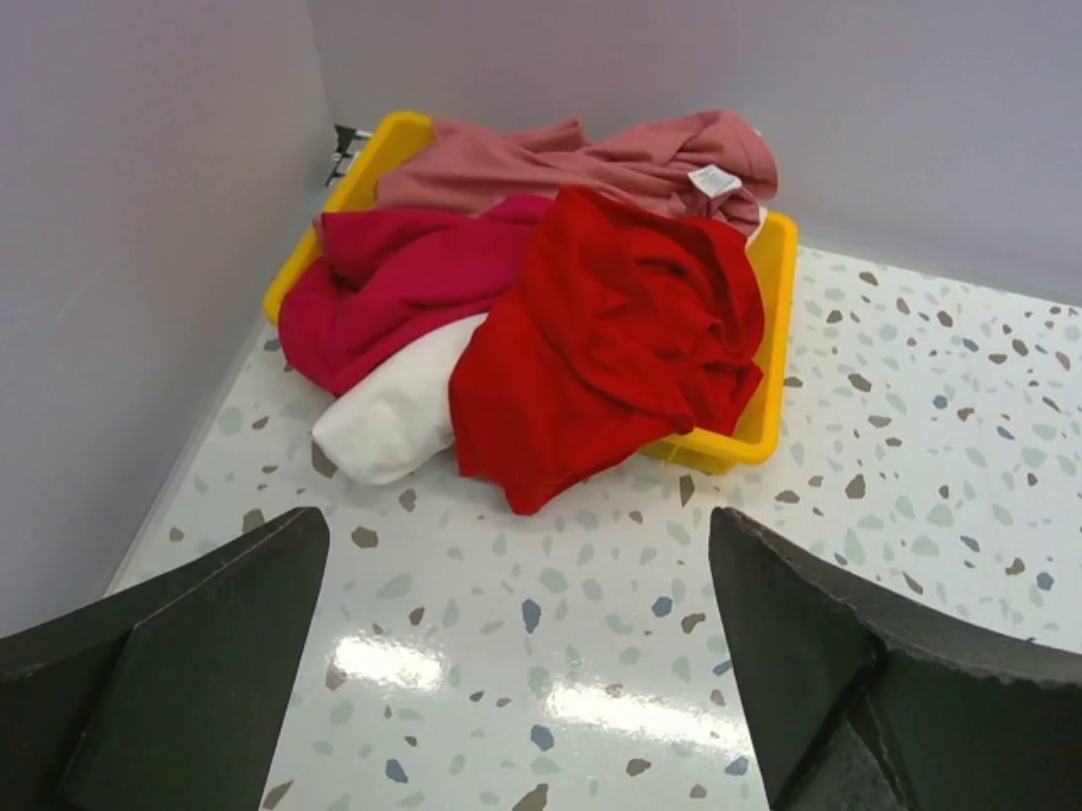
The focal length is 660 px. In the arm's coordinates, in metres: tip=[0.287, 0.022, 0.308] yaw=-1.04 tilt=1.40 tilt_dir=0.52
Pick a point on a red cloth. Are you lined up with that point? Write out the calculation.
Red cloth: pixel (621, 342)
Where the gripper would land if lowered straight down: (488, 706)
Error right in the image ~ 0.068 m
Error up in the image ~ 0.186 m
Image right, in the arm's axes = (cos(yaw), sin(yaw)) = (cos(-1.04), sin(-1.04)) = (0.506, -0.862)
Image up, in the arm's axes = (-sin(yaw), cos(yaw)) = (0.862, 0.506)
Move = error right * image right + error up * image up = 0.068 * (0.506, -0.862) + 0.186 * (0.862, 0.506) = (0.195, 0.036) m
Target = tip + move = (0.287, 0.022) + (0.195, 0.036) = (0.482, 0.058) m
Distance to move = sqrt(0.195**2 + 0.036**2) = 0.198 m
Lined up (within 0.02 m)? 0.198 >= 0.02, so no
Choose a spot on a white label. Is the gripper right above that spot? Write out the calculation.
White label: pixel (712, 181)
Where the gripper would land if lowered straight down: (488, 706)
Error right in the image ~ 0.149 m
Error up in the image ~ 0.350 m
Image right, in the arm's axes = (cos(yaw), sin(yaw)) = (cos(-1.04), sin(-1.04)) = (0.506, -0.862)
Image up, in the arm's axes = (-sin(yaw), cos(yaw)) = (0.862, 0.506)
Move = error right * image right + error up * image up = 0.149 * (0.506, -0.862) + 0.350 * (0.862, 0.506) = (0.377, 0.049) m
Target = tip + move = (0.287, 0.022) + (0.377, 0.049) = (0.664, 0.071) m
Distance to move = sqrt(0.377**2 + 0.049**2) = 0.380 m
Lined up (within 0.02 m)? 0.380 >= 0.02, so no
